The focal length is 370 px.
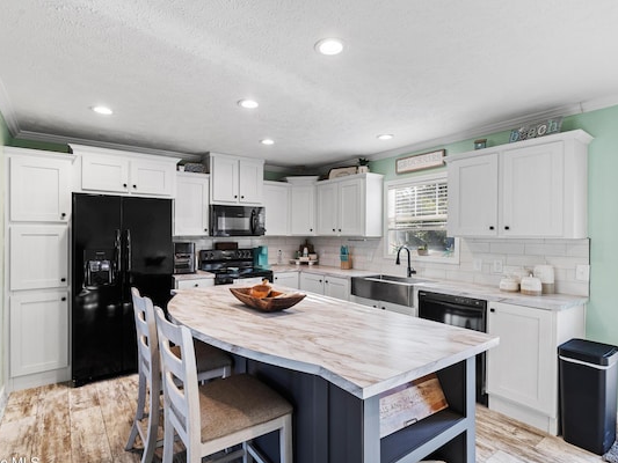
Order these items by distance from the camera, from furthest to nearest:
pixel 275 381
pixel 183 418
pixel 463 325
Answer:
pixel 463 325, pixel 275 381, pixel 183 418

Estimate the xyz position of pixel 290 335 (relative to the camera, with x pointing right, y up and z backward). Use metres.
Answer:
(-0.08, -0.47, -1.65)

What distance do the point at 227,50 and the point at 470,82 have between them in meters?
1.60

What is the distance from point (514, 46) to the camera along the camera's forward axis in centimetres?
204

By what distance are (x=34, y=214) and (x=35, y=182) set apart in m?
0.29

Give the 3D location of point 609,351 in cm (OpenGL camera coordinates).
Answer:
(200, -80, -246)

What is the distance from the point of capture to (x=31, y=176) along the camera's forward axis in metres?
3.23

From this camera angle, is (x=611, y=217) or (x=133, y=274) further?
(x=133, y=274)

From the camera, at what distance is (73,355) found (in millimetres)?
3306

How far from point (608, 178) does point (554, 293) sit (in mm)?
965

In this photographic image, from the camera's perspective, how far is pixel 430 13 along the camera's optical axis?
1.74 meters

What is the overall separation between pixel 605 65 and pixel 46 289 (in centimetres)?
457

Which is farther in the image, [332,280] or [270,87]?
[332,280]

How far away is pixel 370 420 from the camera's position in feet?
4.03

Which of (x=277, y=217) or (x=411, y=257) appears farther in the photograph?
(x=277, y=217)

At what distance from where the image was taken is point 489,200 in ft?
10.5

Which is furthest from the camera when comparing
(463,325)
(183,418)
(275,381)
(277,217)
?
(277,217)

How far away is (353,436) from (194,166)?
381cm

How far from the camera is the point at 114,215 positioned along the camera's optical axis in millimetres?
3482

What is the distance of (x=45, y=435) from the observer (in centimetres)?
250

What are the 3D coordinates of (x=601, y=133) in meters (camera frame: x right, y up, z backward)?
(2.22, 0.74, -2.84)

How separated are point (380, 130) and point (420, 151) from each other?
0.80m

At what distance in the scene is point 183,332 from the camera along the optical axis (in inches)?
53.9
